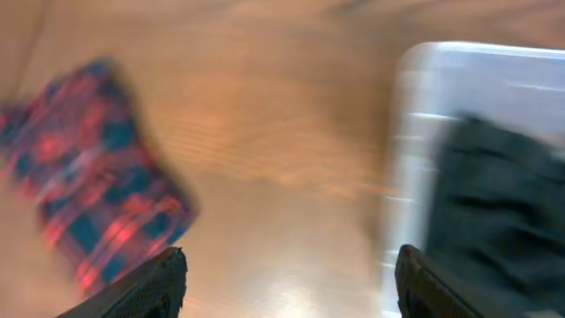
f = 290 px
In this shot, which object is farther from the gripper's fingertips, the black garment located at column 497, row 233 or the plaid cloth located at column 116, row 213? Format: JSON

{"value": "plaid cloth"}

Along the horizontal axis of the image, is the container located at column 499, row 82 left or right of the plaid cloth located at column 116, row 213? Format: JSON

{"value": "right"}

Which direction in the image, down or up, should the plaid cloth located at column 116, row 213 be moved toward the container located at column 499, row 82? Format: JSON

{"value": "up"}

